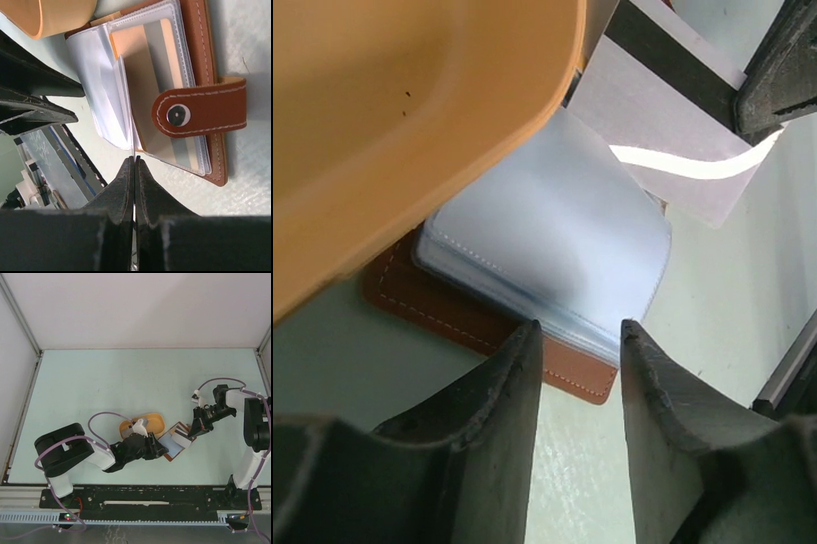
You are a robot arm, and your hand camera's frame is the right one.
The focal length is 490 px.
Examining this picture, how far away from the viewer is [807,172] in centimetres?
34.7

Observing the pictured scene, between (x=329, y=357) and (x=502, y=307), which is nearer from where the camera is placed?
(x=329, y=357)

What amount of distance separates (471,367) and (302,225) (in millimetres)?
60

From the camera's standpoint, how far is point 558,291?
14.9cm

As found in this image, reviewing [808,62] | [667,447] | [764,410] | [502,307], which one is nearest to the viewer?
[667,447]

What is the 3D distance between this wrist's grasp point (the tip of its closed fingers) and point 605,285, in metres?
0.022

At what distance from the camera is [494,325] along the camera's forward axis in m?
0.138

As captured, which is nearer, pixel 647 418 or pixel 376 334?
pixel 647 418

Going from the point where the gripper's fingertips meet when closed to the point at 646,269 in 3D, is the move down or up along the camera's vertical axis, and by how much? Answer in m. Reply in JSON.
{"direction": "up", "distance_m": 0.019}

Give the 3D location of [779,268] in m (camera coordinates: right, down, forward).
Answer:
(0.156, -0.003, 0.313)

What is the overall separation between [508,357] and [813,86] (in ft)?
0.492

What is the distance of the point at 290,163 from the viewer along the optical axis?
103 mm

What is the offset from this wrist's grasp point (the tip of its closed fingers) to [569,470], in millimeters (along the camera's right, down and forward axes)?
(-2, 53, 25)

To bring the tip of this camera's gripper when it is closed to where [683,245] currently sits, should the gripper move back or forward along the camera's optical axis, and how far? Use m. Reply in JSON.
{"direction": "forward", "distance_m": 0.073}

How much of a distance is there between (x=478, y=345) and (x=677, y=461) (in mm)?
88

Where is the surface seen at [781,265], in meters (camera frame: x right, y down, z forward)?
(0.160, -0.004, 0.317)

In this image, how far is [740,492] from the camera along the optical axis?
0.043 m

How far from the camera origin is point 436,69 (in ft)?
0.401

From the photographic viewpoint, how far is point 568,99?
15.8cm

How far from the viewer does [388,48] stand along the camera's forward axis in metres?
0.115

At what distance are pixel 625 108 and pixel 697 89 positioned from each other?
0.028 m

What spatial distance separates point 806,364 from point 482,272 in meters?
0.313

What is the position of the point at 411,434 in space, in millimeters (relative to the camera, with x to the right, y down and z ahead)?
(-19, 24, 72)

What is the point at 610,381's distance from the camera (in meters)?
0.170

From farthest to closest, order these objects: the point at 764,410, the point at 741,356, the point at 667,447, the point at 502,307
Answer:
the point at 764,410 > the point at 741,356 > the point at 502,307 > the point at 667,447

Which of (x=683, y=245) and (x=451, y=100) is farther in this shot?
(x=683, y=245)

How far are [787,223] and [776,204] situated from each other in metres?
0.027
